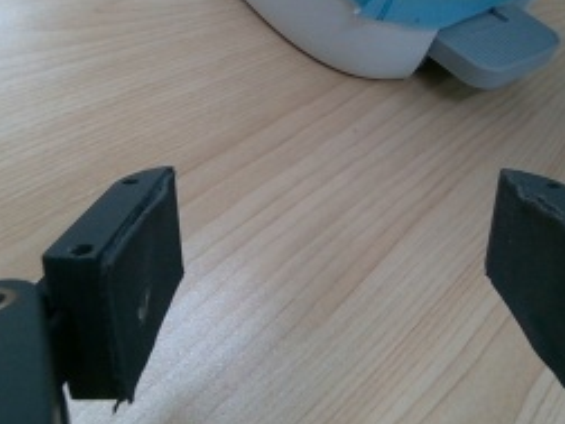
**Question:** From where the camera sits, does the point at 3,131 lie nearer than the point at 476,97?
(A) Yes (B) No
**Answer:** A

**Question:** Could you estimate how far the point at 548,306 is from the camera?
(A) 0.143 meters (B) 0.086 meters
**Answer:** B

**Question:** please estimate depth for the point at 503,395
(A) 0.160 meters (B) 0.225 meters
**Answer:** A

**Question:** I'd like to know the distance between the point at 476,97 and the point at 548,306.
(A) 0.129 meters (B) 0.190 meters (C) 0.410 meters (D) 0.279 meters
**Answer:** B

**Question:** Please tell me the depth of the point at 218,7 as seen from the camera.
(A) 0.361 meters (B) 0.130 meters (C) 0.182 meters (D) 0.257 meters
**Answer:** D

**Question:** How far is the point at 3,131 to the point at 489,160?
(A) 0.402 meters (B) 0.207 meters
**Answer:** B

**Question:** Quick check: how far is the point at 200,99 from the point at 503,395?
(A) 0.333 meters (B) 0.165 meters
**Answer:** B

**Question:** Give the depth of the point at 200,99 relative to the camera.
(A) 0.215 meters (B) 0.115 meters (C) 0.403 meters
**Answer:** A

